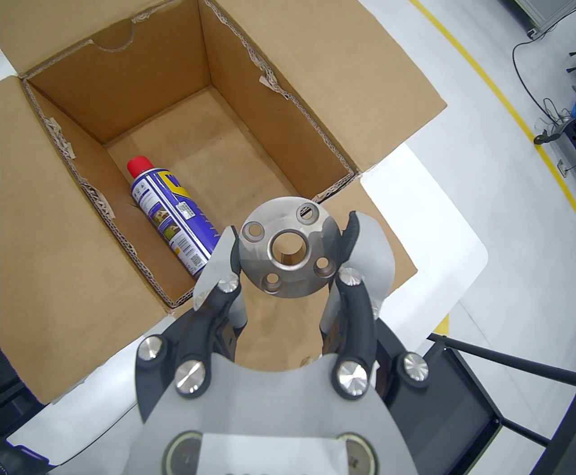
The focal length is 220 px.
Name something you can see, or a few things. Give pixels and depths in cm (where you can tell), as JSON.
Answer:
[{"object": "round metal flange", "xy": [288, 256]}, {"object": "red cap", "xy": [140, 166], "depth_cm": 30.3}]

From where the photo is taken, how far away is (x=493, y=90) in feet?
4.786

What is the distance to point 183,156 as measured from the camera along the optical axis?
1.186 feet

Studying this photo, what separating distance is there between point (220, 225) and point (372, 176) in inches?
11.80

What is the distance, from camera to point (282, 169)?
38.2 cm

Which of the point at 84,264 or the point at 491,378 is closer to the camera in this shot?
the point at 84,264

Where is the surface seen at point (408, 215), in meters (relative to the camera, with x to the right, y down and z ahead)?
(0.253, -0.032, 0.410)

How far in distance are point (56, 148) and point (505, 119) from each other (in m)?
2.399

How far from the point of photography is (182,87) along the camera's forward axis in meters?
0.354

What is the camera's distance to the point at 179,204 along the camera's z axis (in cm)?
29.0

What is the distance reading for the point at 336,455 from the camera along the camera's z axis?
42 millimetres

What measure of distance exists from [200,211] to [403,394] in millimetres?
301

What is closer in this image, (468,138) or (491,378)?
(491,378)

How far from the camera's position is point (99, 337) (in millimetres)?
170

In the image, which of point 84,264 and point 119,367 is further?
point 119,367

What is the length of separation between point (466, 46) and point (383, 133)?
234.0 cm

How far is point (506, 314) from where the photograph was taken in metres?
1.147

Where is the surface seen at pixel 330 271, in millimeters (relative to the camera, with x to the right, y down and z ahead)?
(26, 20, 109)
